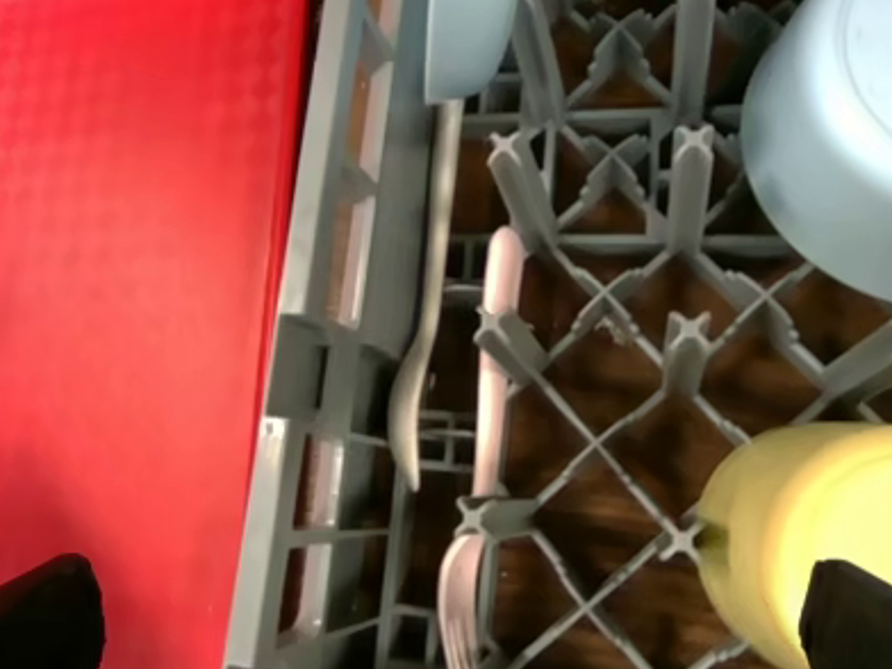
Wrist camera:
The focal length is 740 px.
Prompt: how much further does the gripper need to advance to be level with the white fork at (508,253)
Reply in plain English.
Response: Moving straight along its axis, the tool tip reaches the level of the white fork at (508,253) after 17.1 centimetres.

